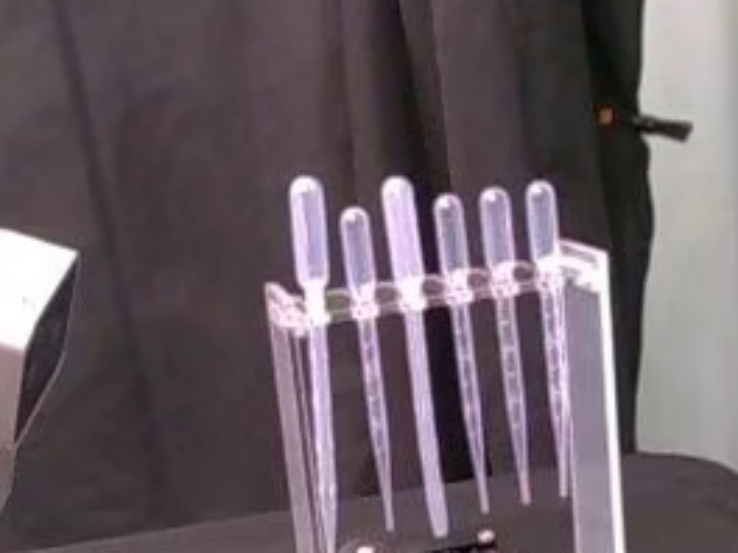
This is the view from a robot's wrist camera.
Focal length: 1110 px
- Depth reading at the spot at <666, 344>? Answer in a sentence.
- It's about 1.44 metres away.
- Tell me the distance between the spot at <666, 344> and the spot at <107, 512>. Answer in a sentence.
- The distance is about 0.73 metres.
- Estimate depth: the spot at <163, 266>. Tell me briefly.
- Estimated at 1.20 metres.
- I'd like to know the distance between the spot at <163, 266> and the spot at <93, 512>. Answer in a sentence.
- They're about 0.30 metres apart.
- how far the spot at <121, 518> from the spot at <205, 297>
Tell me briefly.
- roughly 0.28 metres
- Guess how far the spot at <107, 512> is from the lens. Tell me briefly.
- Close to 1.26 metres.
